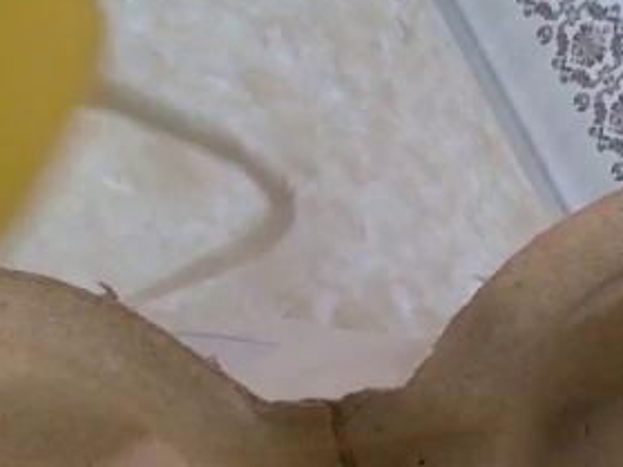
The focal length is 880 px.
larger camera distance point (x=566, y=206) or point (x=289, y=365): Point (x=566, y=206)
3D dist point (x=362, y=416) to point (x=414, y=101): 0.572 meters
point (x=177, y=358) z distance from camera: 0.081 meters
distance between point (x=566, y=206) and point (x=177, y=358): 0.615 meters
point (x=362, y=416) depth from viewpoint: 0.080 meters
